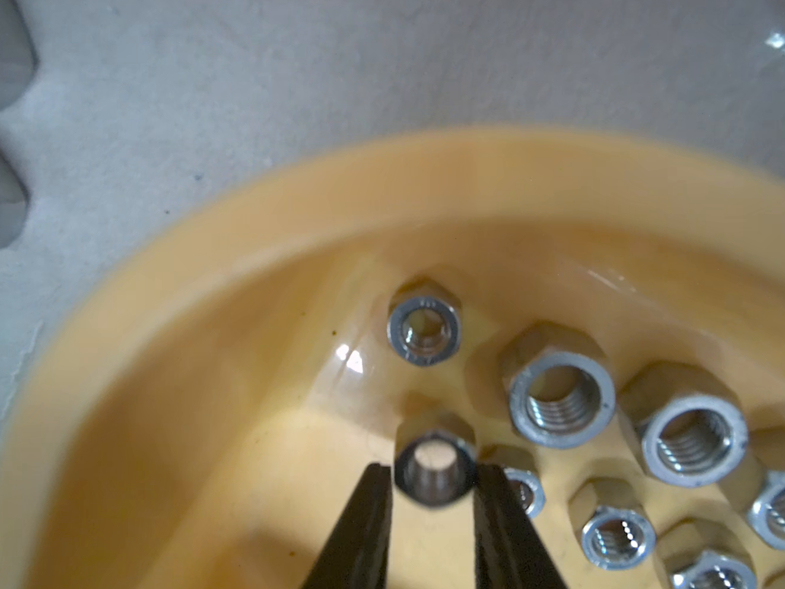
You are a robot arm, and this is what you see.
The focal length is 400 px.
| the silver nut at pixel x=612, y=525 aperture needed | 2 cm |
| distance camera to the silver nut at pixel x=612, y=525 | 11 cm |
